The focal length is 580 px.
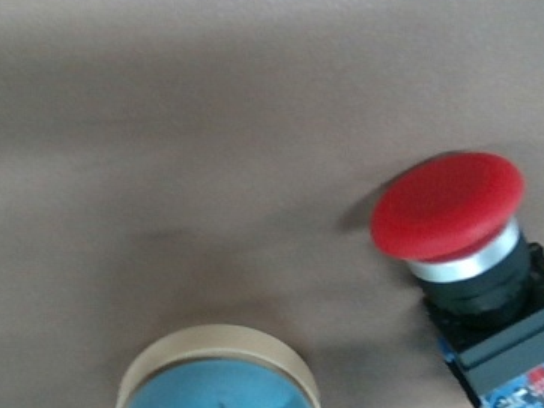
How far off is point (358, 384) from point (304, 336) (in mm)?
25

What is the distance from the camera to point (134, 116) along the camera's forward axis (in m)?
0.15

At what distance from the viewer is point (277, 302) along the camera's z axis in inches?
6.76

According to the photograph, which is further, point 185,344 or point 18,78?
point 185,344

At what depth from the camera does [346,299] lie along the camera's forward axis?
0.17 meters

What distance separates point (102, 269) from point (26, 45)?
0.206 feet

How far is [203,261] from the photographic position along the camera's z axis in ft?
0.54

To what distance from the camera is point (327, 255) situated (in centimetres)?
16.8

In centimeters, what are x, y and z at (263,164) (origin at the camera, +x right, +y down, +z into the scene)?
(-0.3, -1.1, 15.7)

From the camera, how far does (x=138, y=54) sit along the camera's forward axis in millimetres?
145

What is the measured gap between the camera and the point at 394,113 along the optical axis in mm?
155

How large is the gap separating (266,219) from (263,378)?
0.04m

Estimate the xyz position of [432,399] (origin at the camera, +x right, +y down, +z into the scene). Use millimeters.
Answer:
(52, 63, 187)

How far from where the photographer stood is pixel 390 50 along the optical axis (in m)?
0.15

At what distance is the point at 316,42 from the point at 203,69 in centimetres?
3.0

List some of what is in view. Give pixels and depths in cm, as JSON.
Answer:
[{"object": "red push button", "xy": [478, 261], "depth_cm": 13.7}]

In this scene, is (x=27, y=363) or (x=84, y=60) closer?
(x=84, y=60)

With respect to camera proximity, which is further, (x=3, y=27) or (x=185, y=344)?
(x=185, y=344)
